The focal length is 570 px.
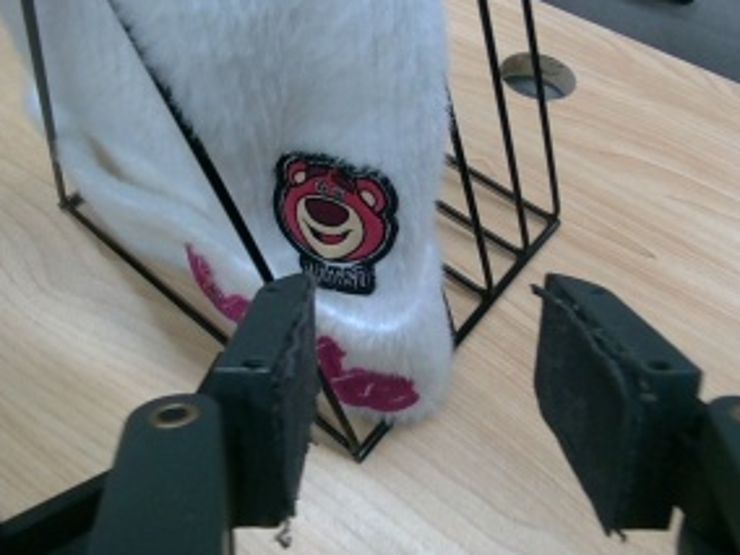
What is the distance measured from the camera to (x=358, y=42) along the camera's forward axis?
0.12 metres

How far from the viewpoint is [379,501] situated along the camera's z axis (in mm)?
208

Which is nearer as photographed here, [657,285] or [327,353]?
[327,353]

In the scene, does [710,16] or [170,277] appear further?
[710,16]

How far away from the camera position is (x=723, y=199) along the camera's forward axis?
310 millimetres

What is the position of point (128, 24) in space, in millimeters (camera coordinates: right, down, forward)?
(-55, -58, 131)

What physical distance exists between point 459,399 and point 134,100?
162mm

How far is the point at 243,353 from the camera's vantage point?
0.08 m

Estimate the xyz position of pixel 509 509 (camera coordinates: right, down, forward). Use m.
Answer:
(0.052, 0.086, 0.208)

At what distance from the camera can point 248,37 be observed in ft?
0.42

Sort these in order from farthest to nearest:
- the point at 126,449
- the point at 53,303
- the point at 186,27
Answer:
1. the point at 53,303
2. the point at 186,27
3. the point at 126,449

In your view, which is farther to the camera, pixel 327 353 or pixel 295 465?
pixel 327 353

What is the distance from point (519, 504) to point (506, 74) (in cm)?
26.5

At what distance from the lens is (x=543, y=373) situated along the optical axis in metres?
0.10

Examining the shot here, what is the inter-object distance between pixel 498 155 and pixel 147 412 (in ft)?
0.92

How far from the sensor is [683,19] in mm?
1519

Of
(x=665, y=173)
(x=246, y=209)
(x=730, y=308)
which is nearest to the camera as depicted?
(x=246, y=209)

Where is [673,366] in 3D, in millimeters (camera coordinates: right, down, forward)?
(38, 11, 70)

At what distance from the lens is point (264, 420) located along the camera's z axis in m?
0.07

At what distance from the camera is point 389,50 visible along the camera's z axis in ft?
0.41

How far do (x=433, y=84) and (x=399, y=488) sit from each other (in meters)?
0.15

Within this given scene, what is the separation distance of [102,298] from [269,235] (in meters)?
0.12

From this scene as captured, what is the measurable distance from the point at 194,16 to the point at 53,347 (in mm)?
168
